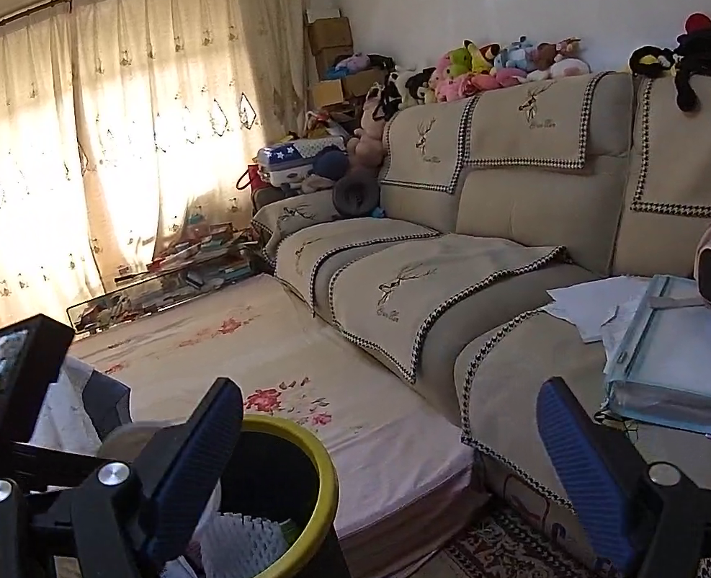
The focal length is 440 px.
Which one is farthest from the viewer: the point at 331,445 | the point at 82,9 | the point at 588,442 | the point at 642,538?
the point at 82,9

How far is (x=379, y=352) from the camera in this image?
4.159ft

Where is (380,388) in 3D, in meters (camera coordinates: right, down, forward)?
(0.071, 0.291, 1.270)

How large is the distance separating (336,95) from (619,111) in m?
1.80

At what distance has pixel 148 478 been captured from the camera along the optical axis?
0.255ft

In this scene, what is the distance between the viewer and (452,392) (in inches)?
37.72

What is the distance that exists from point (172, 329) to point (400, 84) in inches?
68.65

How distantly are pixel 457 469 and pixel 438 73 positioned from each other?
176.2cm

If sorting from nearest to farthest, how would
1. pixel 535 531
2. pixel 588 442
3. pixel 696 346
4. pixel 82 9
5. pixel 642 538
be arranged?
pixel 642 538
pixel 588 442
pixel 696 346
pixel 535 531
pixel 82 9

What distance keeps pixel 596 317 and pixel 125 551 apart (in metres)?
0.87

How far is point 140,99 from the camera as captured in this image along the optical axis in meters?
2.44

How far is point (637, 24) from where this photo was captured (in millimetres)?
1005

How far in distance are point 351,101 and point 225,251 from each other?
117.1 centimetres

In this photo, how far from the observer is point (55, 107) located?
220.1cm

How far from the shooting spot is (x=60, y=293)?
2498 millimetres

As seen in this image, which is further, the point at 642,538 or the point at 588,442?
the point at 588,442

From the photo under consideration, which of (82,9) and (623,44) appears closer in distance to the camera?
(623,44)

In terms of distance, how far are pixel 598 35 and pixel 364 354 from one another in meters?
1.38

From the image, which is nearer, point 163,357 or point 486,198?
point 486,198

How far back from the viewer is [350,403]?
4.043 feet

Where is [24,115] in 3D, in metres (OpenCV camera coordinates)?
(-2.179, -1.072, 2.109)

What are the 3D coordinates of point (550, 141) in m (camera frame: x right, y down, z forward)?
(0.600, -0.455, 1.223)

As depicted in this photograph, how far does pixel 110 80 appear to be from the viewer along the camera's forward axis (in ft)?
7.61
